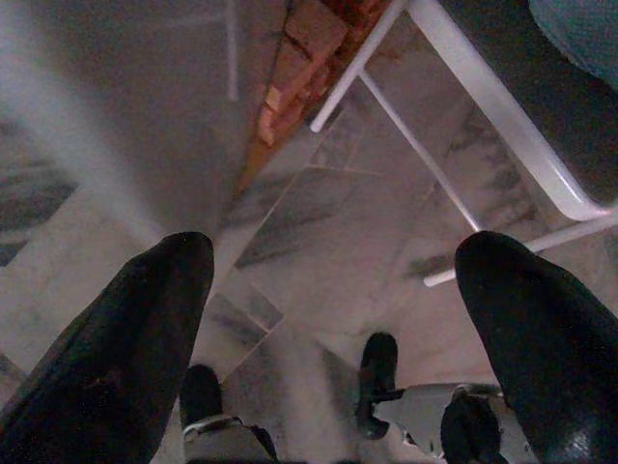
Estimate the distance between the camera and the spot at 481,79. About 46.8 cm from the camera.
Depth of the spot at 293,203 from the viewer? The camera is 75.4 cm from the spot at 293,203.
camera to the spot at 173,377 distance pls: I'd say 7.7 cm.
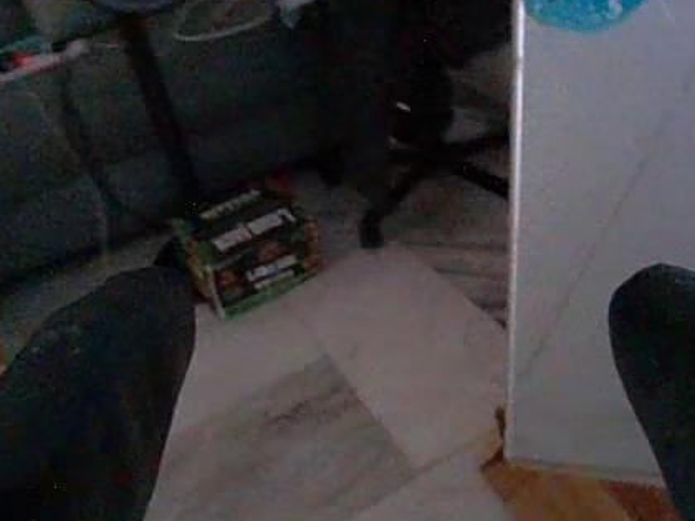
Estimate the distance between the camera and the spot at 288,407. About 111.0 cm from the camera.
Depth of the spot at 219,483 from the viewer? The camera is 101.3 cm from the spot at 219,483.
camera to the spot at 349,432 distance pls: I'd say 105.0 cm.
